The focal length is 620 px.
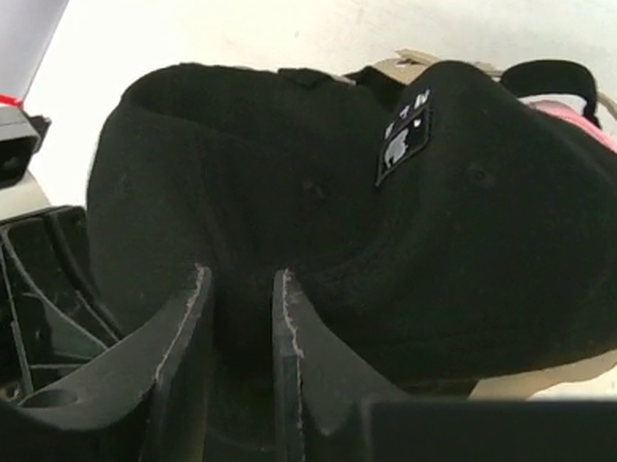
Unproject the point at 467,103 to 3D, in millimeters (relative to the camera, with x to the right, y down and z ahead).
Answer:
(49, -39, 193)

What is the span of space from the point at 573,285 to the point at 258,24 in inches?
19.70

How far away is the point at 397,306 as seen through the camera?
0.170m

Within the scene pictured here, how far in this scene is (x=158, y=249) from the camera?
18.0cm

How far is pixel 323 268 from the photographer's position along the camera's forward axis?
17.9cm

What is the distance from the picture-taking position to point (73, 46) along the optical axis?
73.3cm

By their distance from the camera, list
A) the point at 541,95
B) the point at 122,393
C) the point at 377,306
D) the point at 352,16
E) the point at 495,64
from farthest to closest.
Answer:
the point at 352,16 > the point at 495,64 > the point at 541,95 > the point at 377,306 > the point at 122,393

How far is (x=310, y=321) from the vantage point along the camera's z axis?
0.108 m

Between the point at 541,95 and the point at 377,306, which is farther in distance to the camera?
the point at 541,95

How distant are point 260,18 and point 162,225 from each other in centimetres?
47.9

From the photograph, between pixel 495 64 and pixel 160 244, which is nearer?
pixel 160 244

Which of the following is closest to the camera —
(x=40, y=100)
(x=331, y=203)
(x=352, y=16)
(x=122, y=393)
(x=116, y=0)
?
(x=122, y=393)

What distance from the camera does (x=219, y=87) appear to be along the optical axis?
0.211 m

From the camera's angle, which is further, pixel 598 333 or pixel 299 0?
pixel 299 0

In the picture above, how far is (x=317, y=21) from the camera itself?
58.2cm

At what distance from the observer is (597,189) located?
0.184 metres

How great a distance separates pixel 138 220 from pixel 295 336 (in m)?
0.102

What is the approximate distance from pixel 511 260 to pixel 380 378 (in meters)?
0.109

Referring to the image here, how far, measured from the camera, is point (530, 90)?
0.276 metres

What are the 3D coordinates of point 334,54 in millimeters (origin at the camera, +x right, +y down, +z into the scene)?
(24, -163, 572)

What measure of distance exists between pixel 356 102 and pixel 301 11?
413 mm

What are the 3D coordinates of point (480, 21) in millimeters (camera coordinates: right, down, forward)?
(141, -173, 514)

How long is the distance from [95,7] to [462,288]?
68.2cm
